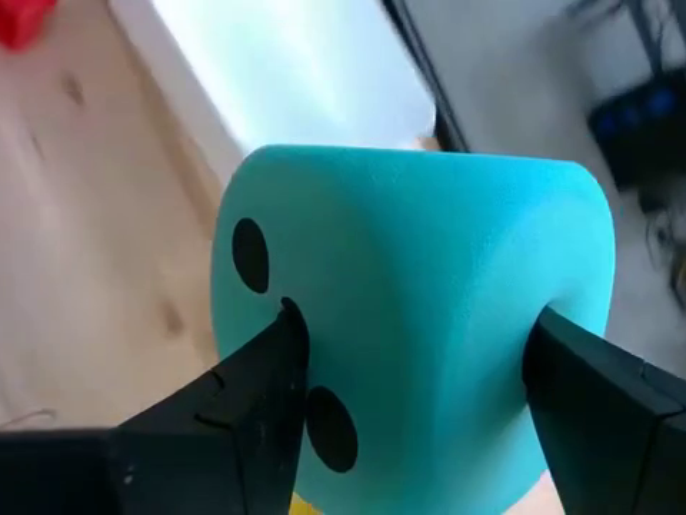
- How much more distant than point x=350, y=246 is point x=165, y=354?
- About 19 cm.
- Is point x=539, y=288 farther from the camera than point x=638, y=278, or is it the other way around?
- Point x=638, y=278 sits farther back.
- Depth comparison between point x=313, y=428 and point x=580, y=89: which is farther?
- Point x=580, y=89, by depth.
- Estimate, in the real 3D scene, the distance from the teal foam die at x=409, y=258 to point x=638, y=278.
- ~290 cm
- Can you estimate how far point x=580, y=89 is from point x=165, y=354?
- Roughly 282 cm.
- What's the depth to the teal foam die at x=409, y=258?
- Around 7 cm.
